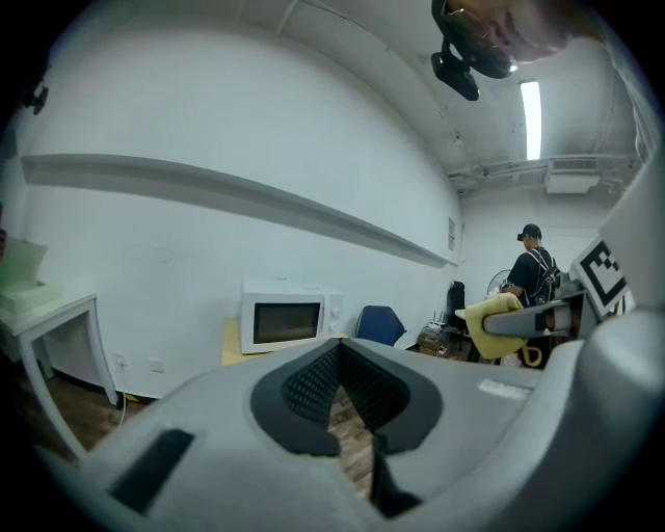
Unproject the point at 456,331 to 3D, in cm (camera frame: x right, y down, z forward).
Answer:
(232.7, 127.8, 241.9)

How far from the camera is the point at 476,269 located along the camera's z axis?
2.49 metres

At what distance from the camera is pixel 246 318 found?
49.9cm

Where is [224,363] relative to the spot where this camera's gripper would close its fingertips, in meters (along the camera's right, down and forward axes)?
(-0.402, 0.299, 0.332)

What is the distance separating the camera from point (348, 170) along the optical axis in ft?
3.41

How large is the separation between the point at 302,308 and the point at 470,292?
3.45 m

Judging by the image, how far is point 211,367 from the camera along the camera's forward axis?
741 millimetres

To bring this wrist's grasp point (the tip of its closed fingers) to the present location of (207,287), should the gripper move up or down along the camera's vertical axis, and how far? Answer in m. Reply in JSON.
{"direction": "down", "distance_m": 0.072}

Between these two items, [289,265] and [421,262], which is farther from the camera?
[421,262]

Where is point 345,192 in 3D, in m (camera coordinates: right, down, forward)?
(0.076, -0.512, 1.045)

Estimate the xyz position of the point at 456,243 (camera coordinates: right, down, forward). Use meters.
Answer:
(2.364, -0.420, 2.582)

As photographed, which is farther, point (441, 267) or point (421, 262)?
point (441, 267)

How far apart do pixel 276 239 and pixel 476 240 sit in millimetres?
3635

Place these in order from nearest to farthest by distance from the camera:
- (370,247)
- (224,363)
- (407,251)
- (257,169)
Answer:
1. (224,363)
2. (257,169)
3. (370,247)
4. (407,251)

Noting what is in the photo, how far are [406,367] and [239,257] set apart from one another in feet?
3.24

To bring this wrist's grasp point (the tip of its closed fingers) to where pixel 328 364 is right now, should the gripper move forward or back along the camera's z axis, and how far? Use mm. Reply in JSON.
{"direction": "back", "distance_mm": 20}

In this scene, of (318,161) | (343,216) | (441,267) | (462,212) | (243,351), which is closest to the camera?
(243,351)

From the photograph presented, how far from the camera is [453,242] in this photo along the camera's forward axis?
2.45 m

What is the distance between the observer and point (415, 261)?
1.93 meters

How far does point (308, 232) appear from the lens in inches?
43.00

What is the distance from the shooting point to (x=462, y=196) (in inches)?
109.33

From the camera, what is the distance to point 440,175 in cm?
206.3

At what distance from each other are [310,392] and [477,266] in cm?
372.9

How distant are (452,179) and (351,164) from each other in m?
2.67

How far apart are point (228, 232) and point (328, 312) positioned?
72.7cm

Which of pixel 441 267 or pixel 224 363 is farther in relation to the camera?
pixel 441 267

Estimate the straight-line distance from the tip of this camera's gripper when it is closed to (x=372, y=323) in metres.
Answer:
1.20
